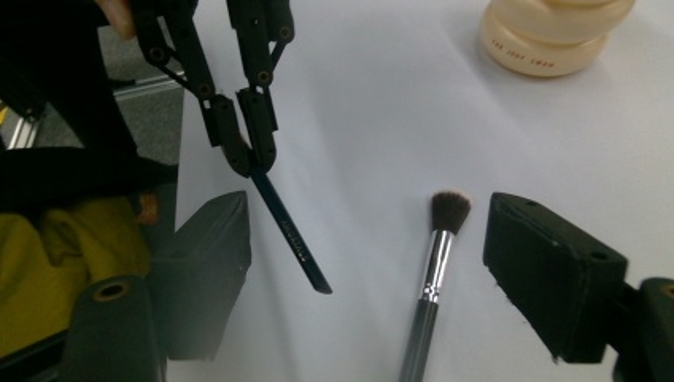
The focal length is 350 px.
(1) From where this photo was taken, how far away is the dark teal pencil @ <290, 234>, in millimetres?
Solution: Approximately 149 millimetres.
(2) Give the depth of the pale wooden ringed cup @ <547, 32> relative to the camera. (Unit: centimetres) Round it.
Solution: The pale wooden ringed cup @ <547, 32> sits about 26 centimetres away.
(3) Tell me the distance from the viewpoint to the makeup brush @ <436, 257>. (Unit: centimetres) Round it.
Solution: The depth is 21 centimetres.
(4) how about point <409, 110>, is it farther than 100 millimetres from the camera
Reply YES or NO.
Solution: YES
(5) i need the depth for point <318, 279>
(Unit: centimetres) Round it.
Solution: About 15 centimetres.
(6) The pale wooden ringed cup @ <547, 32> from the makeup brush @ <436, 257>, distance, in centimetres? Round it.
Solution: It's about 19 centimetres.
